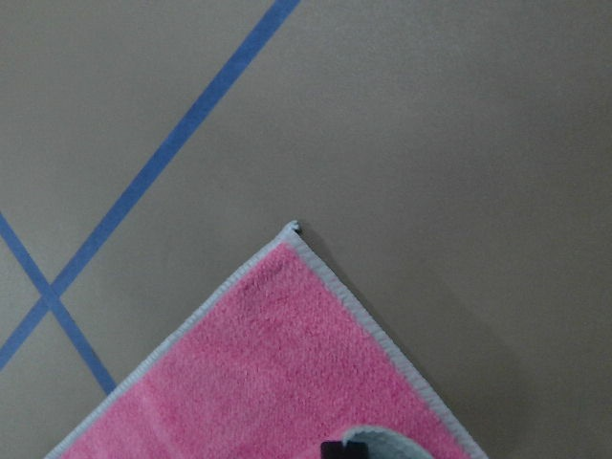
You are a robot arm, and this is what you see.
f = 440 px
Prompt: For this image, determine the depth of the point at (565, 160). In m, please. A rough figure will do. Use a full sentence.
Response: From the lens, the point at (565, 160) is about 0.17 m away.

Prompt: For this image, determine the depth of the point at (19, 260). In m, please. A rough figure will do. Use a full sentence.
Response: From the lens, the point at (19, 260) is about 0.27 m away.

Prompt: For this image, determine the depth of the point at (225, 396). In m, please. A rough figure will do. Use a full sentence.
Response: From the lens, the point at (225, 396) is about 0.22 m away.

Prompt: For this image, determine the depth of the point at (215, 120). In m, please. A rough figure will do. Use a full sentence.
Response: From the lens, the point at (215, 120) is about 0.22 m away.

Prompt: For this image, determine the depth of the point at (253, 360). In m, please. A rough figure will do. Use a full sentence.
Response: From the lens, the point at (253, 360) is about 0.21 m away.

